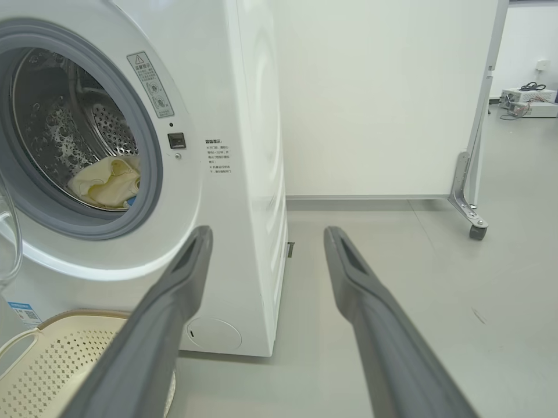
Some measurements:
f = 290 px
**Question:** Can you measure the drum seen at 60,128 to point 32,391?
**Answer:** 24.3 inches

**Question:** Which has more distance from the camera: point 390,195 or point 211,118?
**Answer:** Point 390,195

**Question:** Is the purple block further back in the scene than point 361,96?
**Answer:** Not found

